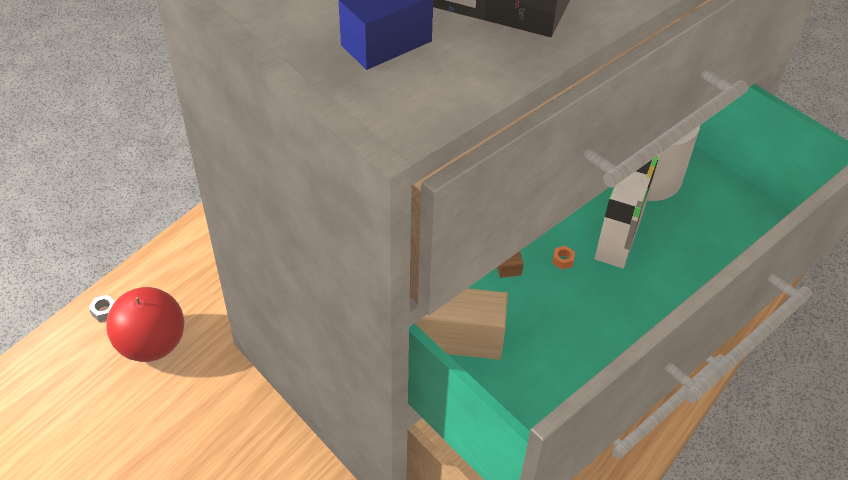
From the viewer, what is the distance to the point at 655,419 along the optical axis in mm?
922

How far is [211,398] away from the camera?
103.0 cm

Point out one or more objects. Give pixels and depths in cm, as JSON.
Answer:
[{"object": "box", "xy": [624, 215], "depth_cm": 88.2}]

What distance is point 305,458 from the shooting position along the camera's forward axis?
0.988m

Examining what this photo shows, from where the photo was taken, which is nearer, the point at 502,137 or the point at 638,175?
the point at 502,137

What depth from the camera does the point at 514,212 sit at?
2.302ft

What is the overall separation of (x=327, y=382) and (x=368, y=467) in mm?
100

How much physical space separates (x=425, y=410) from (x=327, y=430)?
0.186 metres

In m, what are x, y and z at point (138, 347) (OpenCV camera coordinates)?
(-0.297, 0.112, 1.011)

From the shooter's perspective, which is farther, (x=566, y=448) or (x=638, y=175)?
(x=638, y=175)

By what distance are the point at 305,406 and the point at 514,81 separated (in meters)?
0.469

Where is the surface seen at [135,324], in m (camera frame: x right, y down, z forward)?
(-0.298, 0.087, 1.006)

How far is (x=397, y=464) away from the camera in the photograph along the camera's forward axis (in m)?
0.871

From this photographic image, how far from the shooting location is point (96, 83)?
2.288 m

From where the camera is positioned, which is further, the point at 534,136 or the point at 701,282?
the point at 701,282

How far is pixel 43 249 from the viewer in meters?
1.959

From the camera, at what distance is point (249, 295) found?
3.065 feet

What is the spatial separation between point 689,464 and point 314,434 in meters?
0.905
